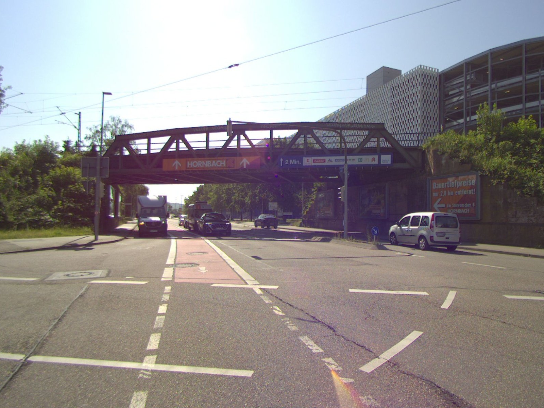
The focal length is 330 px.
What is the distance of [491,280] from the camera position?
296 inches

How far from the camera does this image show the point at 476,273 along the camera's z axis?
8.45 metres

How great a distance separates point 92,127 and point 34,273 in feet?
224

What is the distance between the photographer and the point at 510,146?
20.4 metres

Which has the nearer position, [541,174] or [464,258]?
[464,258]

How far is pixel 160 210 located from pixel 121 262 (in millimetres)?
16752

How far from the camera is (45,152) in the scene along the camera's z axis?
98.7 feet

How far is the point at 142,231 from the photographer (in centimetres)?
2462

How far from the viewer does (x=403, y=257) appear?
1184cm

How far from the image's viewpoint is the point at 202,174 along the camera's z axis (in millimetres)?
35061

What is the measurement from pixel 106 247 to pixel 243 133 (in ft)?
53.3

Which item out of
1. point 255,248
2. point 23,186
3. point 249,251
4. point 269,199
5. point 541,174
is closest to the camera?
point 249,251

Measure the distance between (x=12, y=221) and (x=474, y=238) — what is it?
96.4 feet

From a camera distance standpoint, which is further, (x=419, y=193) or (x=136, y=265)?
(x=419, y=193)

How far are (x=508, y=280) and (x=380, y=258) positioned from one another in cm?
431

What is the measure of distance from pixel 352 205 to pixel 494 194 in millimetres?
14252

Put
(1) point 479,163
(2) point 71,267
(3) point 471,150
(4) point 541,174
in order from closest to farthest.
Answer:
(2) point 71,267 < (4) point 541,174 < (1) point 479,163 < (3) point 471,150

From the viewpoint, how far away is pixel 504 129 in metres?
21.8

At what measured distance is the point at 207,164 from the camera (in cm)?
2895

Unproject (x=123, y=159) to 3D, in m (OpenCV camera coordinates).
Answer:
(-14.03, -4.05, 32.37)

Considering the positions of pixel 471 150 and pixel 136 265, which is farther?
pixel 471 150

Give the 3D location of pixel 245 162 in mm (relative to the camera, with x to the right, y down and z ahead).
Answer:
(-2178, -3333, 28112)

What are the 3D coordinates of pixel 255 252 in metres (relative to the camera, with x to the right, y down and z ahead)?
(-0.63, 1.79, 13.03)
